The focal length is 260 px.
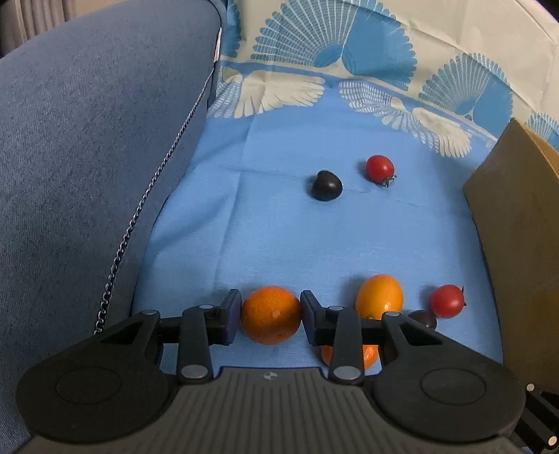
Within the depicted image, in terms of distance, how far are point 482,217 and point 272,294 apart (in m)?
0.288

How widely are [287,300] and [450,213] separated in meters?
0.249

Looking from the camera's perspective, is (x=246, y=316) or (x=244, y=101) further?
(x=244, y=101)

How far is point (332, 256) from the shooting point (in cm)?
21.1

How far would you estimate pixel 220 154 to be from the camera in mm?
260

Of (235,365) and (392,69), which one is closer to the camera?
(235,365)

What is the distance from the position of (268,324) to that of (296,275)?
7.1 centimetres

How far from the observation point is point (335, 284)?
7.77 inches

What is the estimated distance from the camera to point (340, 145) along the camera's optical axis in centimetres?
29.1

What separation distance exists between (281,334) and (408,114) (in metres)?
0.420

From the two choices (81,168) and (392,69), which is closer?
(81,168)

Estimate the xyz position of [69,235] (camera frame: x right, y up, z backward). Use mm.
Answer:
(-97, -1, -97)

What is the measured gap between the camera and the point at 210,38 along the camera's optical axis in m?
0.257

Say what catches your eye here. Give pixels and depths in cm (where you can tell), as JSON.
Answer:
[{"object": "blue cloth", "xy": [266, 227], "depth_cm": 21.9}, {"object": "blue upholstered cushion", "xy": [87, 157], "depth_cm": 10.5}, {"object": "thin chain", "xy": [136, 215]}, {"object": "small orange", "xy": [271, 316], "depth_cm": 13.3}]

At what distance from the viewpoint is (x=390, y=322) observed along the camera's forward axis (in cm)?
8.6

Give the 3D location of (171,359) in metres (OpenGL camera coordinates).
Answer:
(-0.066, -0.081, -0.147)

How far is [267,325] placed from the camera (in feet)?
0.435

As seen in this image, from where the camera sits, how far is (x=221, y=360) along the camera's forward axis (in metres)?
0.157
